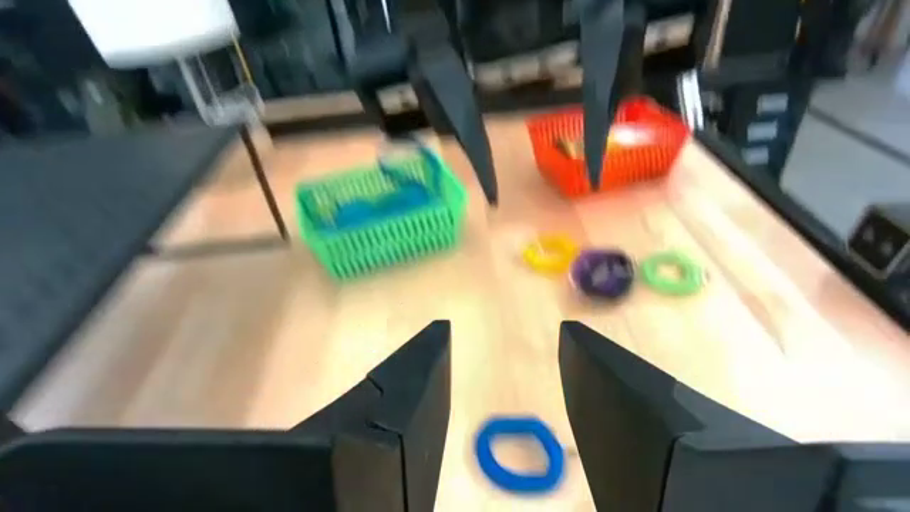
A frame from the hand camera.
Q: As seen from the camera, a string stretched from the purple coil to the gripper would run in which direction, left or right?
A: left
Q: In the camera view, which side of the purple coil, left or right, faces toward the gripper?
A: left
